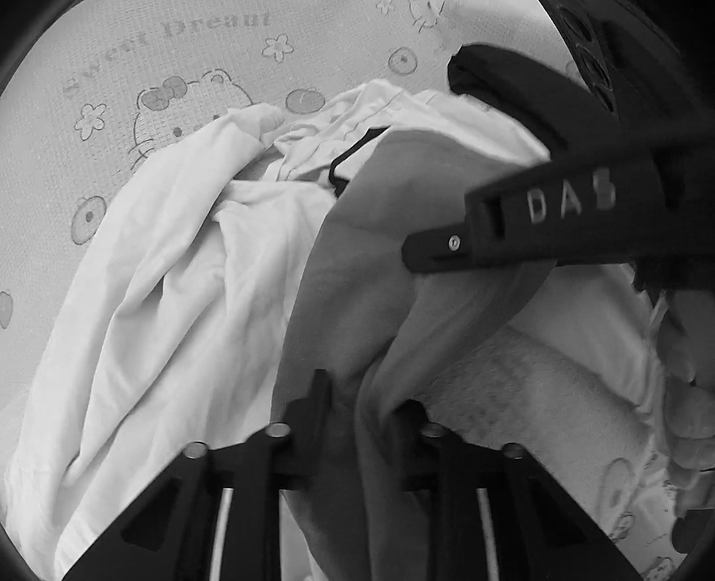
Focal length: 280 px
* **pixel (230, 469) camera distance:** 0.064 m
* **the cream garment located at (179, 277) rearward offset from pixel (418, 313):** 0.070 m
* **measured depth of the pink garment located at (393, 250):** 0.114 m
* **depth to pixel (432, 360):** 0.088 m
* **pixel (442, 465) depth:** 0.062 m
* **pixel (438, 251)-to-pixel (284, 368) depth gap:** 0.027 m
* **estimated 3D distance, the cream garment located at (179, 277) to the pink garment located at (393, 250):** 0.150 m
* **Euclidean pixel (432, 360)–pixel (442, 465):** 0.036 m
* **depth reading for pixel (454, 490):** 0.053 m
